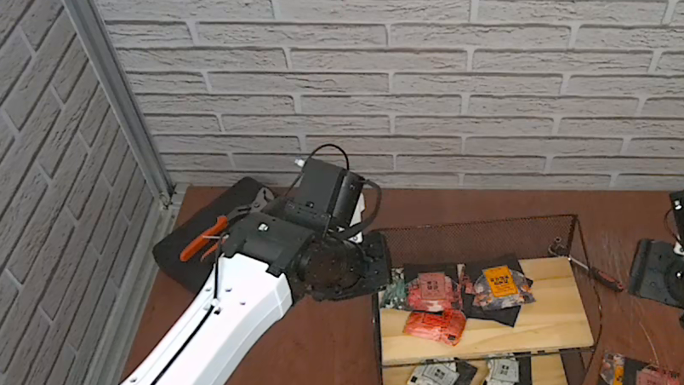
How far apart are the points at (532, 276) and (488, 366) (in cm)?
16.5
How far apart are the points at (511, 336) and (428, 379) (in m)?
0.17
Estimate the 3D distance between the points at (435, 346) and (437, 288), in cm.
8.8
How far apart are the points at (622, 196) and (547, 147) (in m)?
0.19
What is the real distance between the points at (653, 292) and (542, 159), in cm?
58.3
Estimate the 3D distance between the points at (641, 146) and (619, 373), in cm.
46.4
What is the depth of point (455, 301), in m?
0.85
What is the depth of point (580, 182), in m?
1.26
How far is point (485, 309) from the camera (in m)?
0.84
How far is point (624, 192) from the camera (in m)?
1.24
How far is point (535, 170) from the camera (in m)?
1.24
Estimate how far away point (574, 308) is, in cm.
86.2
